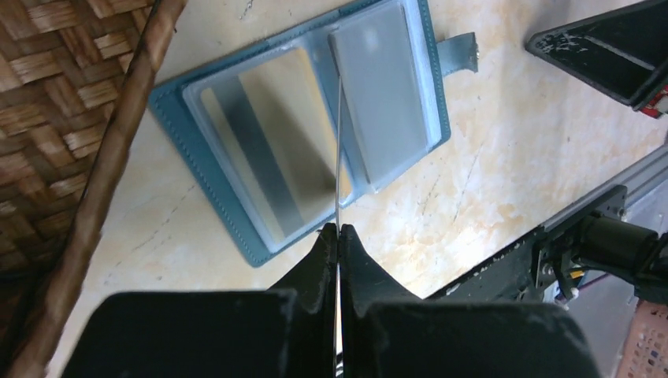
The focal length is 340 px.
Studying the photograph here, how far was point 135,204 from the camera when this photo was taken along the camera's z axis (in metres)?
0.15

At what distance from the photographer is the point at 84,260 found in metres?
0.14

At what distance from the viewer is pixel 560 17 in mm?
275

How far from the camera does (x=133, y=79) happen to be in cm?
13.4

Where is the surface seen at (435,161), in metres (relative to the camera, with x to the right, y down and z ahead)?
(0.069, -0.020, 0.245)

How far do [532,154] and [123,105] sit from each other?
1.047ft

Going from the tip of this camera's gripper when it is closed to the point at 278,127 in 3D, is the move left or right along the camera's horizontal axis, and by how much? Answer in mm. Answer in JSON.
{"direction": "left", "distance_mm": 30}

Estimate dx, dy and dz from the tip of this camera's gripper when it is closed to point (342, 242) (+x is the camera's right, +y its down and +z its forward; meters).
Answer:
(0.001, 0.000, -0.026)

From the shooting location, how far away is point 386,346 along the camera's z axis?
1.22 inches

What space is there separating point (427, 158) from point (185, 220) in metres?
0.16

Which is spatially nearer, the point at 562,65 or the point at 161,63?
the point at 161,63

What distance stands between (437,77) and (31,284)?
0.23 metres

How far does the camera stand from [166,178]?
15.3 cm

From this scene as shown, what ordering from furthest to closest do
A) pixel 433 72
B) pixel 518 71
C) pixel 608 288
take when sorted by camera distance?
pixel 608 288 > pixel 518 71 > pixel 433 72

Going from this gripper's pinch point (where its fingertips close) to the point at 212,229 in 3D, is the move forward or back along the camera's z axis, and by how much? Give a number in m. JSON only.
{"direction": "forward", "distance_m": 0.022}

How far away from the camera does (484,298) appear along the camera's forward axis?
13.29 inches

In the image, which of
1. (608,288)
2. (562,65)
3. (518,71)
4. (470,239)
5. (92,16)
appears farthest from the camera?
(608,288)

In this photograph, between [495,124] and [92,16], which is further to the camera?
[495,124]

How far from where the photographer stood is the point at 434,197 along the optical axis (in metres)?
0.26

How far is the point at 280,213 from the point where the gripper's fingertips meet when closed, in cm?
4.6

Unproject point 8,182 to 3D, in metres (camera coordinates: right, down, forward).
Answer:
(-0.121, -0.002, 0.123)

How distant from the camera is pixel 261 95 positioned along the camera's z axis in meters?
0.16

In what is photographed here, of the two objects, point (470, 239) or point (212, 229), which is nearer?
point (212, 229)

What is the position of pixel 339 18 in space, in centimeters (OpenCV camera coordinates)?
(0.0, -8.5, 16.9)

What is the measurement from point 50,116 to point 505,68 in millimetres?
276

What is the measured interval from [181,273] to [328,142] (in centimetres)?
10.0

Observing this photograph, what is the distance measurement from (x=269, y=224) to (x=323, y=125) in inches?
2.34
